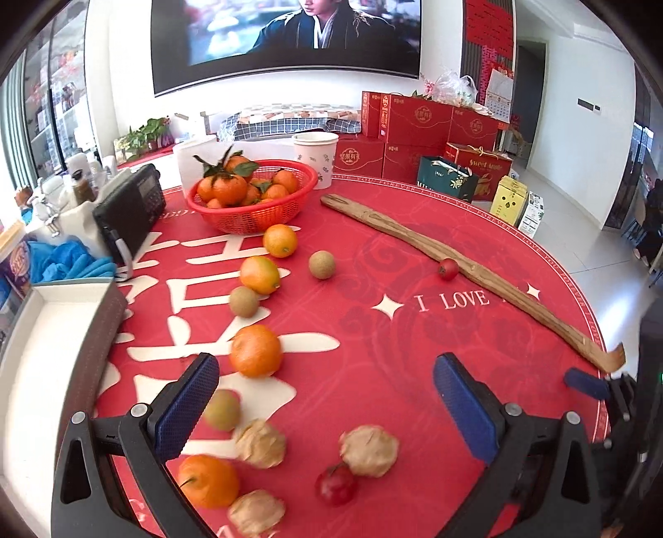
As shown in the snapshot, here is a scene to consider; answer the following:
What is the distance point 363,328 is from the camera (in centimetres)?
19.7

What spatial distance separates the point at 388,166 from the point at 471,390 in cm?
141.3

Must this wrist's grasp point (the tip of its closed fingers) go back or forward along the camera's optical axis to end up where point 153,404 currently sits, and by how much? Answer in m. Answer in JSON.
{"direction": "back", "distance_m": 0.066}

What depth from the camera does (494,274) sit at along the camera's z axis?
0.232 metres

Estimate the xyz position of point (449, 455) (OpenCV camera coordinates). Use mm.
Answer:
(80, 111, 122)

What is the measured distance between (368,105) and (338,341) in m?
1.443

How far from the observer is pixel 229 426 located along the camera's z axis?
0.127 m

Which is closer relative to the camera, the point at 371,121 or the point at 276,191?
the point at 276,191

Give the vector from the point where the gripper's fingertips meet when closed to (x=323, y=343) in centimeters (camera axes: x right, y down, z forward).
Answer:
(-0.1, 1.1, 5.7)

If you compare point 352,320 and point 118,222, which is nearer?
point 352,320

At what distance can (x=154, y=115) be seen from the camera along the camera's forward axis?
1.218 meters

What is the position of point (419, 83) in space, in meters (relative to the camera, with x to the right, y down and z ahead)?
(0.687, -1.446, 1.325)

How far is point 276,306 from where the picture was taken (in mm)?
212

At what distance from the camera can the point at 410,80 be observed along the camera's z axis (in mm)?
1311

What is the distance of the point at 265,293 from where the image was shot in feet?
0.684

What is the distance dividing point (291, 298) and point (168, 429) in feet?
0.537

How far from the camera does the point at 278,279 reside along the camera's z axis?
8.31 inches

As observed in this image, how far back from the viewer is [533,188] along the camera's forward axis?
203.1cm

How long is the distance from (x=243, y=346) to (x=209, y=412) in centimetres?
4.8

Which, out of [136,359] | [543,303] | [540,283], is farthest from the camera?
[540,283]

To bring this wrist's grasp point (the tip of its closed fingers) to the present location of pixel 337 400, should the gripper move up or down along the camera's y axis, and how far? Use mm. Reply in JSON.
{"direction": "down", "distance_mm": 43}

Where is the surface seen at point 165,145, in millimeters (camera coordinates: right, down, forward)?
(-1133, -974, 1353)

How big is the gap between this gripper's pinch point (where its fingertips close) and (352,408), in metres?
0.054

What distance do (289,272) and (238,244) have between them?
8.0 cm

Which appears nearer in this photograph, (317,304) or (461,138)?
(317,304)

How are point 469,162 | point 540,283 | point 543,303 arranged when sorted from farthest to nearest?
1. point 469,162
2. point 540,283
3. point 543,303

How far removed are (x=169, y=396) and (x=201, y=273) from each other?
0.636 feet
